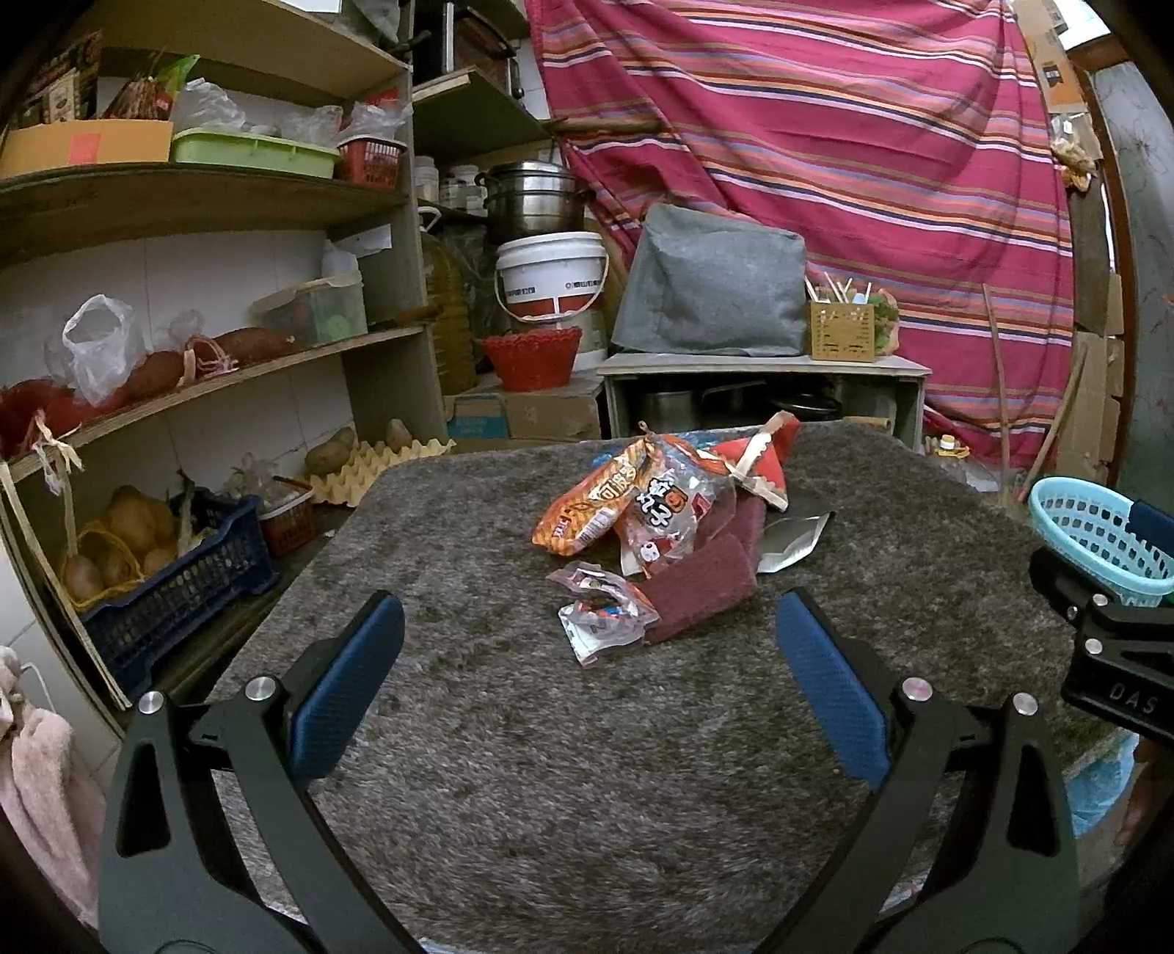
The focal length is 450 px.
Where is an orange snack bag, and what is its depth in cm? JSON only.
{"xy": [587, 509], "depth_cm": 35.4}
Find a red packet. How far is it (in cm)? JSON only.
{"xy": [762, 459], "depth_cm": 31.3}
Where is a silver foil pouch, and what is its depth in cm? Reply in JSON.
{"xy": [792, 539], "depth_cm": 32.9}
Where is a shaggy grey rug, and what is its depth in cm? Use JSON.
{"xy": [513, 770], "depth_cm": 19.1}
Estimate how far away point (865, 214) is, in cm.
98.7
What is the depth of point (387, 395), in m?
0.957
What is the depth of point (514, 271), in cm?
109.5
